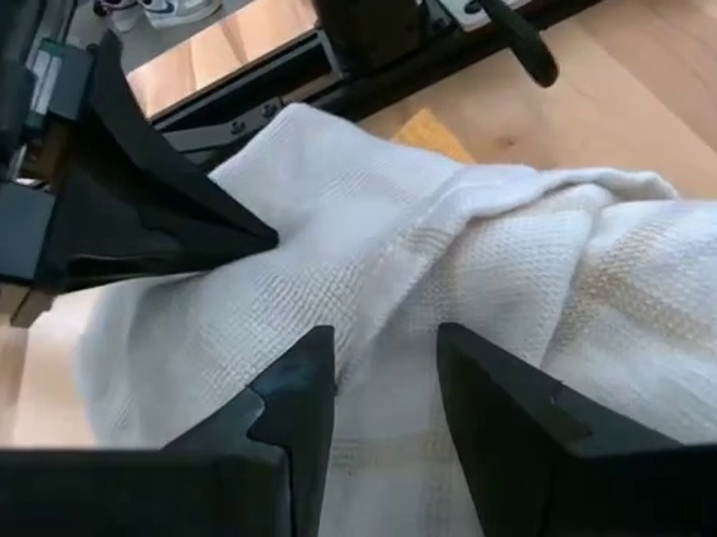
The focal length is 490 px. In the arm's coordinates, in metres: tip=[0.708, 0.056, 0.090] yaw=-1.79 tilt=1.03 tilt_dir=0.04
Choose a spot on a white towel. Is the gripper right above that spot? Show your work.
White towel: at (647, 291)
Going straight down, the gripper lands at: (414, 383)
Offset right in the picture ≈ 0.059 m
Offset up in the picture ≈ 0.014 m
Picture right, in the arm's axes = (cos(yaw), sin(yaw)) = (cos(-1.79), sin(-1.79)) = (-0.217, -0.976)
Picture up, in the arm's axes = (-sin(yaw), cos(yaw)) = (0.976, -0.217)
Move = offset right · picture right + offset up · picture up = 0.059 · (-0.217, -0.976) + 0.014 · (0.976, -0.217) = (0.001, -0.061) m
New position = tip + move = (0.708, 0.056) + (0.001, -0.061) = (0.709, -0.005) m
Distance to move = √(0.001² + (-0.061)²) = 0.061 m
Lined up (within 0.02 m)? 0.061 ≥ 0.02, so no
